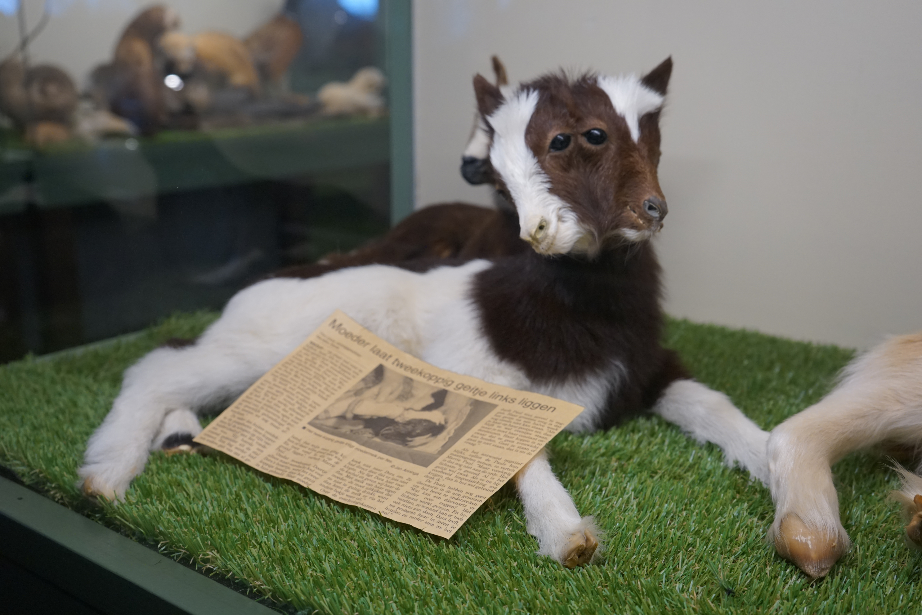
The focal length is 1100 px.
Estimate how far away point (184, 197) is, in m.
0.92
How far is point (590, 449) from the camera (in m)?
0.68
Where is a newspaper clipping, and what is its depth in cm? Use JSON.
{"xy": [386, 429], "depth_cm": 66.4}
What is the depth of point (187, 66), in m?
0.93
